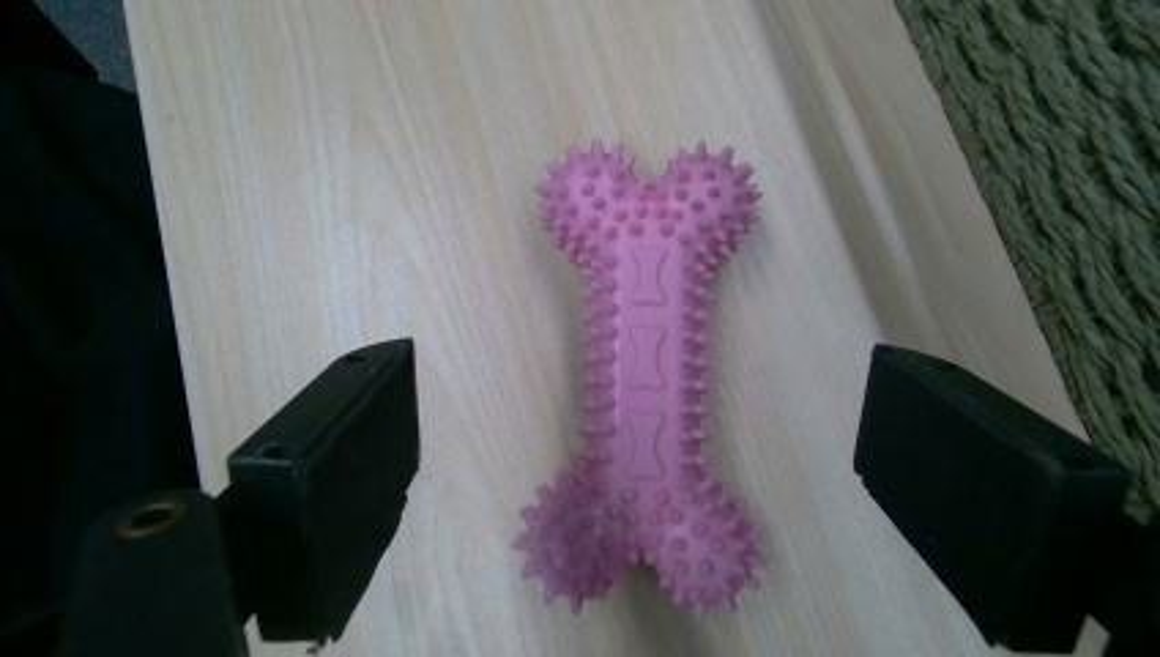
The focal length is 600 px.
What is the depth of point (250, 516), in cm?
6.4
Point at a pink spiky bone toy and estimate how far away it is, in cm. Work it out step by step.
Position in the image: (638, 507)
Edges: (638, 179), (638, 559)
Apparent size = 559 − 179 = 380 px
Real size ≈ 9.4 cm
Depth = focal length × real size / apparent size = 600 × 9.4 / 380 = 14.8 cm
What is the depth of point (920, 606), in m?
0.155
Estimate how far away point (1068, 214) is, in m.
0.149
